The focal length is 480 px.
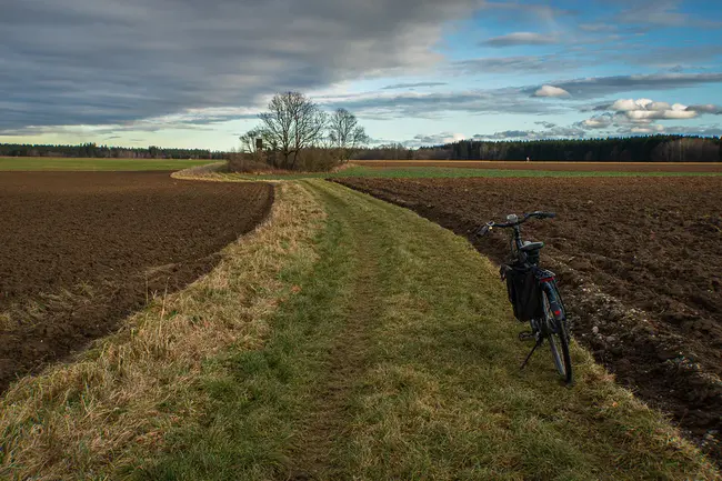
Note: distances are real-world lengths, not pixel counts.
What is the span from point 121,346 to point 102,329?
1.90m

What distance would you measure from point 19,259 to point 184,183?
3604cm

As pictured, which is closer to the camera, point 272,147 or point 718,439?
point 718,439

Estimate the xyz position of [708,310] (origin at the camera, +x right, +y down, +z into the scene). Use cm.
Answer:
(609, 123, 847)

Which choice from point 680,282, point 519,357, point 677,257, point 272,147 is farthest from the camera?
point 272,147

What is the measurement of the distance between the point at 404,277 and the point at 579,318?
12.4ft

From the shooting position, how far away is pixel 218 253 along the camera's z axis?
1333 centimetres

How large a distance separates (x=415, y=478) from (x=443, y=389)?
1719 millimetres

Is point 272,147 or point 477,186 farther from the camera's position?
point 272,147

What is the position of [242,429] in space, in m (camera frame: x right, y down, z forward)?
(-1.22, 1.95, 4.98)

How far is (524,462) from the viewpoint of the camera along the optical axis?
4.38m

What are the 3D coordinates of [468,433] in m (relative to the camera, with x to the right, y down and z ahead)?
(1.06, 1.91, 4.77)

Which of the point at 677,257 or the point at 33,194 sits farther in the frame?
the point at 33,194

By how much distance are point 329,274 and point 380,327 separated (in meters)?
3.73

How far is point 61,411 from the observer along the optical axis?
4977mm

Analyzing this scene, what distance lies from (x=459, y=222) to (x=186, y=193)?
22707 millimetres

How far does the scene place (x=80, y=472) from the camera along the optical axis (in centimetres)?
411

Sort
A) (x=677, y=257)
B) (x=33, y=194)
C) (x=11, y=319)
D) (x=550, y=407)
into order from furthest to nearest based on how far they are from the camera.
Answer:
1. (x=33, y=194)
2. (x=677, y=257)
3. (x=11, y=319)
4. (x=550, y=407)

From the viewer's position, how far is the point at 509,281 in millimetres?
6613

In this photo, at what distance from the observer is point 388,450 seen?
456cm

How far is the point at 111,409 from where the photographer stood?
5016 mm

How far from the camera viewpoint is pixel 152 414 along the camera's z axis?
511 cm

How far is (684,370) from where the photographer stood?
5.95 m
